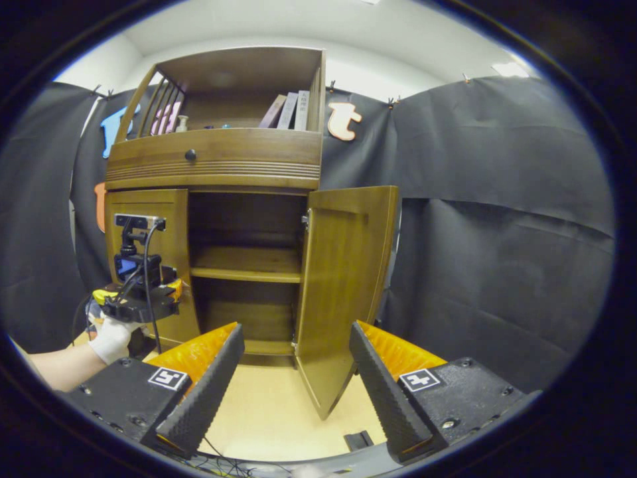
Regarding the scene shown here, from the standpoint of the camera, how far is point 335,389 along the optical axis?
27.4 cm

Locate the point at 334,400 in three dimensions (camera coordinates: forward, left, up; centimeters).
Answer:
(27.0, -3.9, -32.0)

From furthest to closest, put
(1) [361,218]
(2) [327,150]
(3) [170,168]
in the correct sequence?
(2) [327,150], (3) [170,168], (1) [361,218]

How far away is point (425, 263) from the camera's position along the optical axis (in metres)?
0.895

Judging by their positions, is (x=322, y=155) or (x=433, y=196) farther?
(x=322, y=155)

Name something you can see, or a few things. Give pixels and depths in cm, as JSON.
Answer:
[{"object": "wooden shoe cabinet", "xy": [216, 166], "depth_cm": 39.4}, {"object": "small knob", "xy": [190, 155], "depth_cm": 36.1}]

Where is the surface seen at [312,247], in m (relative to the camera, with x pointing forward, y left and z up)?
(0.443, 0.012, -0.020)

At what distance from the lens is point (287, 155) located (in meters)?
0.423

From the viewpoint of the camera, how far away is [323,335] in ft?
1.156

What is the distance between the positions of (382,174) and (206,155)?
3.195 ft

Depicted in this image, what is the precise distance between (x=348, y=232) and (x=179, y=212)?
0.376 m

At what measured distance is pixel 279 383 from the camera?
49.6 cm

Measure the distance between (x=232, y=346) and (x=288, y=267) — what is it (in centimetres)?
45.7

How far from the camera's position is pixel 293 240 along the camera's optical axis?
2.839 feet

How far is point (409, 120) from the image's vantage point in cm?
95.9

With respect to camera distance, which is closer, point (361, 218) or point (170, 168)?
point (361, 218)

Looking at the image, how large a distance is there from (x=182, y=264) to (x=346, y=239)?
0.390 m

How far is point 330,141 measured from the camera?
981mm
